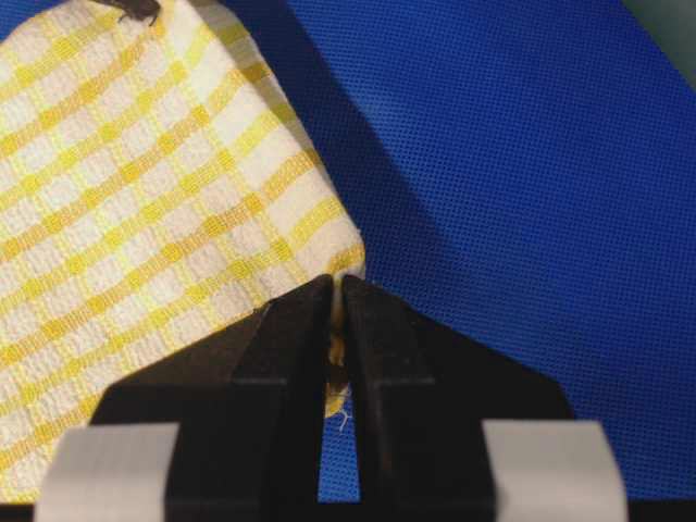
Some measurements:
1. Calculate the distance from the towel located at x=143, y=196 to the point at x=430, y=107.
3.6 inches
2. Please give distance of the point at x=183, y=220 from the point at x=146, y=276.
0.7 inches
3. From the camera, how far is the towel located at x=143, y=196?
7.9 inches
